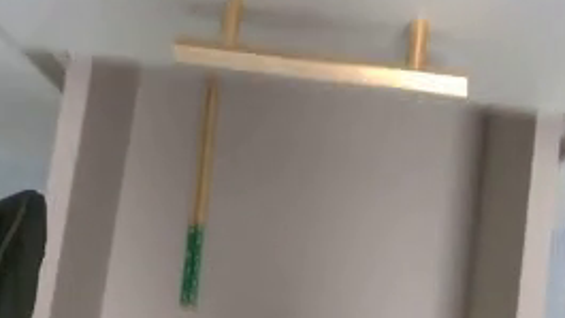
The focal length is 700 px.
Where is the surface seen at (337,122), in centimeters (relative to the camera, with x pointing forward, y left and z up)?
(62.5, -4.8, 3.1)

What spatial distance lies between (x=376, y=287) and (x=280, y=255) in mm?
89

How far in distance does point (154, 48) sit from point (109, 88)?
0.113m

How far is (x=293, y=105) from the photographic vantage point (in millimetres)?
628

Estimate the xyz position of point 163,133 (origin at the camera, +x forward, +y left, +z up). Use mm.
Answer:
(624, 108, 22)

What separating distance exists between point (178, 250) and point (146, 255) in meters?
0.029

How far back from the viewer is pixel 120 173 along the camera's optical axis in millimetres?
605

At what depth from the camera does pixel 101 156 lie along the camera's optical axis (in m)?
0.550

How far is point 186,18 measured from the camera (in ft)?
1.308

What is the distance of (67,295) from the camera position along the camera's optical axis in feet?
1.669

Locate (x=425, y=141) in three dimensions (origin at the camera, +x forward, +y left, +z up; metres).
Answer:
(0.620, -0.124, 0.014)

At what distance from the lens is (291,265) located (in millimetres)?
614

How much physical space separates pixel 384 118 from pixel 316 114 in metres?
0.060

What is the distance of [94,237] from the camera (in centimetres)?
55.5

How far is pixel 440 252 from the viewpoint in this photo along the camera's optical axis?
610mm

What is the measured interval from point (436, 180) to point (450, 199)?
0.021 metres

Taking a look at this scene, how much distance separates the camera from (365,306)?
0.607 metres

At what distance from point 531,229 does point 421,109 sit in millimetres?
167
